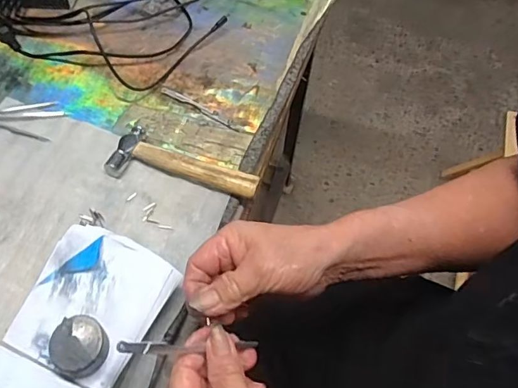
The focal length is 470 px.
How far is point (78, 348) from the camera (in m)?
0.330
